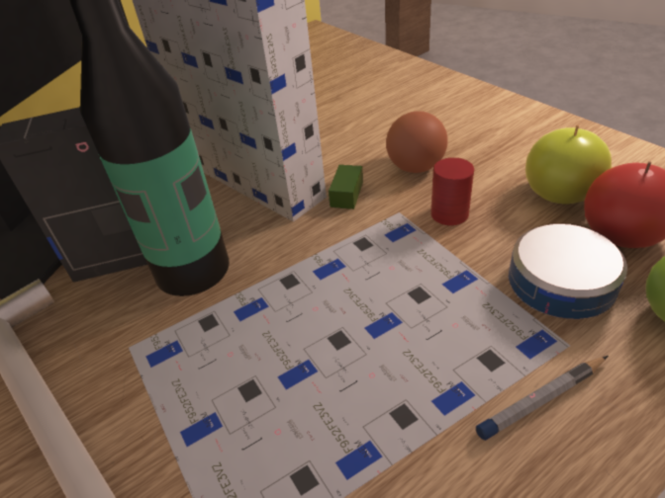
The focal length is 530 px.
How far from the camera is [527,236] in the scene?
0.467 meters

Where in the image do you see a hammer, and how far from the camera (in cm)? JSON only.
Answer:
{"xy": [24, 385], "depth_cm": 40.2}

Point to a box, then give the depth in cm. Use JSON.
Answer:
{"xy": [69, 193], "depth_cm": 45.6}

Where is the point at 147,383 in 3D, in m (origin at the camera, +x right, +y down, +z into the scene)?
(-0.152, 0.111, 0.425)

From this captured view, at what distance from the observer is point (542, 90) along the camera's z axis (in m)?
2.073

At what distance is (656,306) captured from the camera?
417 millimetres

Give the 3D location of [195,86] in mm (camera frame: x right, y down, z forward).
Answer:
(-143, -169, 543)

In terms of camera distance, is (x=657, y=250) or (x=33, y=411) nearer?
(x=33, y=411)

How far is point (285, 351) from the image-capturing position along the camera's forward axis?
44.0cm

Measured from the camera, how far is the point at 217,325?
46.6cm

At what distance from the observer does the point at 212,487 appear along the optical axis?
36.0 centimetres

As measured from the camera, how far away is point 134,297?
499 mm

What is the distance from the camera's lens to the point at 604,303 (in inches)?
16.94

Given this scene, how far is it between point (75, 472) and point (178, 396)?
3.58 inches

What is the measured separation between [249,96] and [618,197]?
1.082 feet

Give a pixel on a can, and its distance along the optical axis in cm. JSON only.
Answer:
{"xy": [566, 271], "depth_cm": 43.5}

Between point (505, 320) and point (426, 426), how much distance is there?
0.391ft

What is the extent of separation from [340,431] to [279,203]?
0.851 feet

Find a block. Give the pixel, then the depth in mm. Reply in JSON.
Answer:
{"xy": [345, 187], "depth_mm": 562}

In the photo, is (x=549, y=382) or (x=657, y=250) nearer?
(x=549, y=382)
